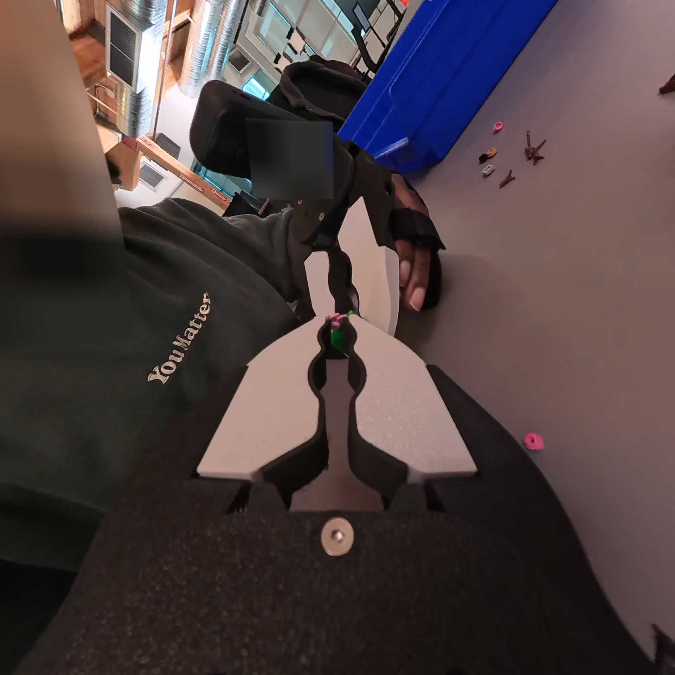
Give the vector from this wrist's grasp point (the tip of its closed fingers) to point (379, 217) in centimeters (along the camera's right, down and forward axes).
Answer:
(2.3, -5.9, 1.5)

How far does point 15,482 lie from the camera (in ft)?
0.674

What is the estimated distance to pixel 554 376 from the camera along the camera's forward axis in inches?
5.46

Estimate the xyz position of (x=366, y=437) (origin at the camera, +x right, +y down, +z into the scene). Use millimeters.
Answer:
(7, 25, 71)

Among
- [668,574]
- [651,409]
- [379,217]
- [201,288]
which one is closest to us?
[668,574]

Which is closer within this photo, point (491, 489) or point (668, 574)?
point (491, 489)

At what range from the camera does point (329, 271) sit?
19.1 centimetres

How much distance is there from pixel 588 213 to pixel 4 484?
1.399ft

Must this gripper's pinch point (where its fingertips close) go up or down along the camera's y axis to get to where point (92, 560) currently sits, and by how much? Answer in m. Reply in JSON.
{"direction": "down", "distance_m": 0.048}

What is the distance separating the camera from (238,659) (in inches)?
1.48

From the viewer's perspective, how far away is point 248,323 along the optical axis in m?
0.341

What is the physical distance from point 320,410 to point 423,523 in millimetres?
37

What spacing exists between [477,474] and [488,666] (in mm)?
31

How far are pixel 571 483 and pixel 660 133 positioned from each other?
0.645ft

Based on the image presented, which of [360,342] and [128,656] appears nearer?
[128,656]

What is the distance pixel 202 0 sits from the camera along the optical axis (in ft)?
13.832

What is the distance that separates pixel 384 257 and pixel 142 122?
17.988ft

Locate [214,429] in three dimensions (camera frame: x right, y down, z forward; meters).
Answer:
(-0.032, 0.024, 0.073)

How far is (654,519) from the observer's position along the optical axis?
0.094 meters

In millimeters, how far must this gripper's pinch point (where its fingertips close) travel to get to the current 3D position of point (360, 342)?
39

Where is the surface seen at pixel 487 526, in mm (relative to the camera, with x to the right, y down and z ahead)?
(29, 36, 54)

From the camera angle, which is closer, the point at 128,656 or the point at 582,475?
the point at 128,656

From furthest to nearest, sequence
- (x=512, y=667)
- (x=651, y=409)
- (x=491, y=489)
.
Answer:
1. (x=651, y=409)
2. (x=491, y=489)
3. (x=512, y=667)

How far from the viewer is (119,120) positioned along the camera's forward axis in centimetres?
385.9

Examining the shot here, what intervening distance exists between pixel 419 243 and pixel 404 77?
0.800 feet

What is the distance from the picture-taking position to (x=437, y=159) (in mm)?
351

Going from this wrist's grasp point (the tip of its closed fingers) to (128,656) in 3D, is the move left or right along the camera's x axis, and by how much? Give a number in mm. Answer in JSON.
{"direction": "left", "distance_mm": 28}
